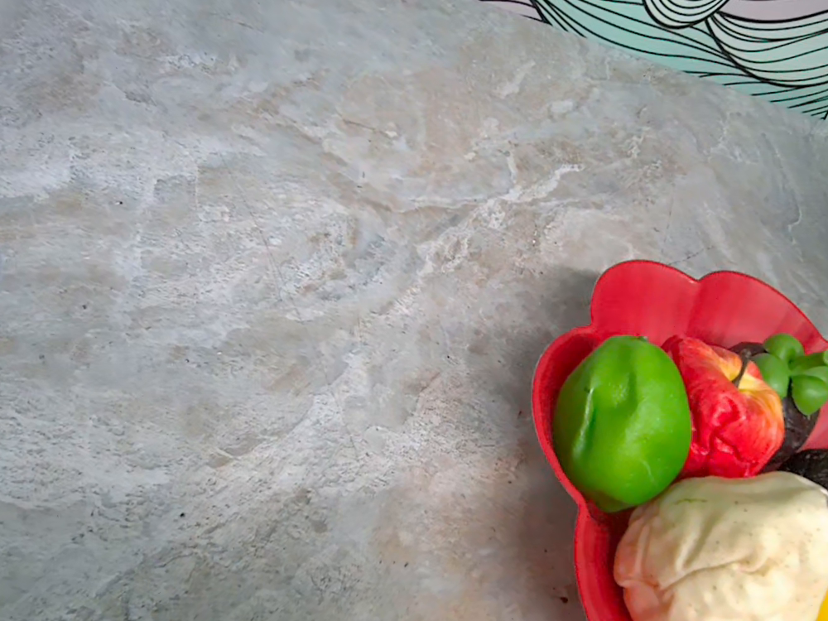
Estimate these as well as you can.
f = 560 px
Question: Would a small pan to the right move the green fruit at [620, 423] closer to the edge of the picture?
Answer: no

Question: From which side should air be blown at the green fruit at [620, 423] to move it away from the photo's middle, left or right?
Answer: left

